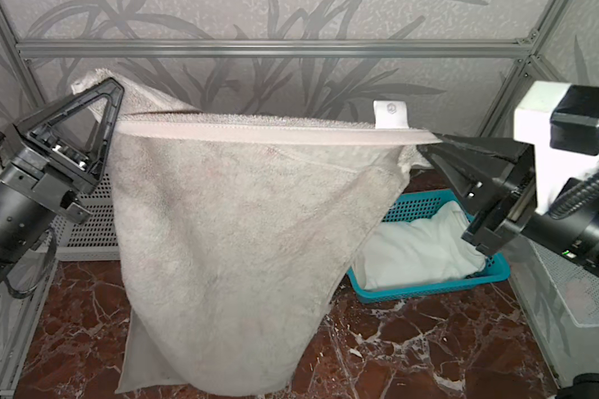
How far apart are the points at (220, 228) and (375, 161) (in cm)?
20.9
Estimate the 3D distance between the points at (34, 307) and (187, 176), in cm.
75.6
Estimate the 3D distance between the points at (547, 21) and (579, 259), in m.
0.854
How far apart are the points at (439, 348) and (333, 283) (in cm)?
48.4
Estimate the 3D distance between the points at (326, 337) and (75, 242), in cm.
67.0
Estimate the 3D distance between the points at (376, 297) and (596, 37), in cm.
68.5
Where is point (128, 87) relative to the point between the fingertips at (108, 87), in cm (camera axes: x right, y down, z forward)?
1.5, -0.1, 0.3
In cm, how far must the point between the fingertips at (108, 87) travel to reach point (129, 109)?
2.3
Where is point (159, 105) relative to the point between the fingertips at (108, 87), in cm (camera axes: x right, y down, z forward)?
3.6, 0.9, 2.3
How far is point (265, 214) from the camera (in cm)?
49.1
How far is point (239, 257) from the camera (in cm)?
57.1
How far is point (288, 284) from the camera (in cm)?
61.7
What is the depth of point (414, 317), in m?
0.952
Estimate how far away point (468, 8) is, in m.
0.925
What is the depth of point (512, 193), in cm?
34.0
